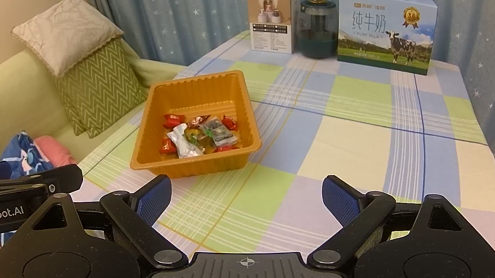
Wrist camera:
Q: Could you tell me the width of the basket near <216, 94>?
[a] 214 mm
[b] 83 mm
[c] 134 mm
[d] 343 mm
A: [a] 214 mm
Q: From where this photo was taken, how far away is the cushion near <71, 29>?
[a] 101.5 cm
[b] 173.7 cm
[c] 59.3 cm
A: [a] 101.5 cm
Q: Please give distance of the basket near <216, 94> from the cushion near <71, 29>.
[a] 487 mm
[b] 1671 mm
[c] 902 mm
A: [c] 902 mm
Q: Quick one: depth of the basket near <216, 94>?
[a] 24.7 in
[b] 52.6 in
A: [a] 24.7 in
